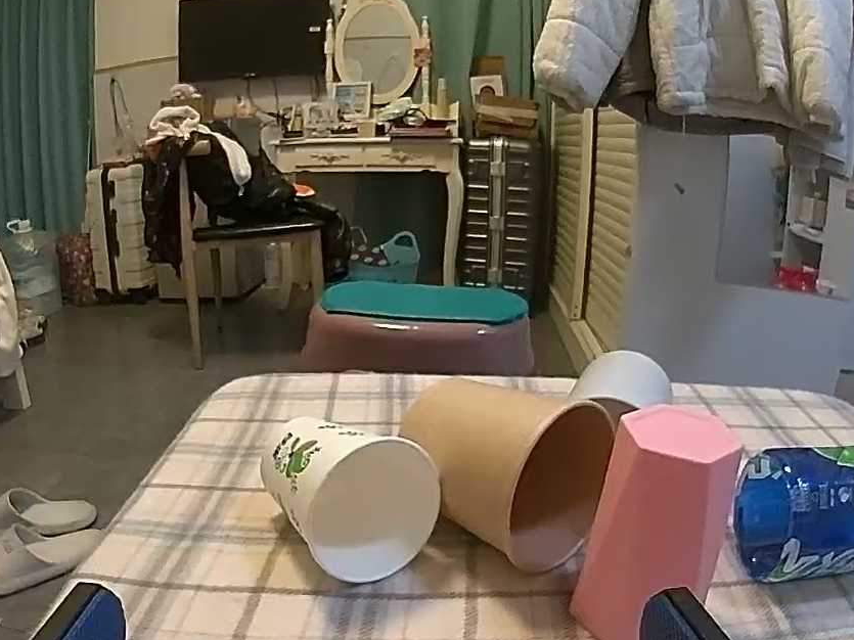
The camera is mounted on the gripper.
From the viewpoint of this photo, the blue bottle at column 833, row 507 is 9.8 inches away.
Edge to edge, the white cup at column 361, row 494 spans 2.7 inches.
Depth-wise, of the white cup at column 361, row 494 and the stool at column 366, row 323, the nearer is the white cup.
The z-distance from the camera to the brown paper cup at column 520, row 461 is 10.5 inches.
